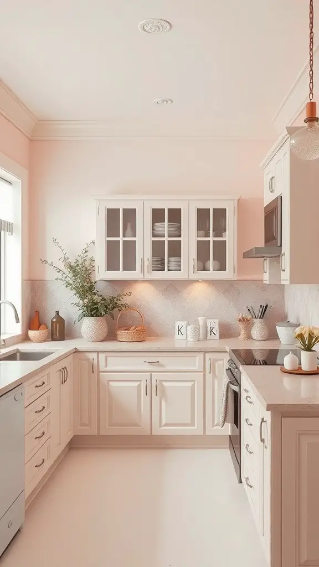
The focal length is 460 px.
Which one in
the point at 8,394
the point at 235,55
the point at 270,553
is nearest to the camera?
the point at 270,553

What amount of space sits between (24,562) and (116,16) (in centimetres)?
298

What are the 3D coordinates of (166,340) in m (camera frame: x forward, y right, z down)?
(4.26, 0.07, 0.53)

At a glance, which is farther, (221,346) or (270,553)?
(221,346)

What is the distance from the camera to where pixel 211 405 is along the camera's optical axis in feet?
12.8

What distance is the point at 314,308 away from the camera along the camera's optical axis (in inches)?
137

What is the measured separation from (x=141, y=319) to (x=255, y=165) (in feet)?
6.12

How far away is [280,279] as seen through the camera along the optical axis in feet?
10.8

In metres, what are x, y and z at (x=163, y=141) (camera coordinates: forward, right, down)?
(4.44, 0.04, -1.38)

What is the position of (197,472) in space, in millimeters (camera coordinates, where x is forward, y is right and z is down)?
(3479, 289, 1440)

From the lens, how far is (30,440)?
2814 millimetres

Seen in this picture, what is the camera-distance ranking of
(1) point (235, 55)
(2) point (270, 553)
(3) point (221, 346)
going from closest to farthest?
(2) point (270, 553) < (1) point (235, 55) < (3) point (221, 346)

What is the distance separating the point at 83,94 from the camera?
3664mm

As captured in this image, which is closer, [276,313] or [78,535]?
[78,535]

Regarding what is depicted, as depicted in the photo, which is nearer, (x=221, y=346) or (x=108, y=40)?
(x=108, y=40)

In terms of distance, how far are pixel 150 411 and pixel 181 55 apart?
2766 mm

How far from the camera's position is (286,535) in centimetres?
201

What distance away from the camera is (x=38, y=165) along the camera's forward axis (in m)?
4.46

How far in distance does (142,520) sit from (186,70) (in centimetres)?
300

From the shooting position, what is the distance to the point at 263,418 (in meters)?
2.21

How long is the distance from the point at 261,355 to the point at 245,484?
91 centimetres

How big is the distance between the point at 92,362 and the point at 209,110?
2.41 m

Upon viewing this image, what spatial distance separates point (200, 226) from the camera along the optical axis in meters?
4.20
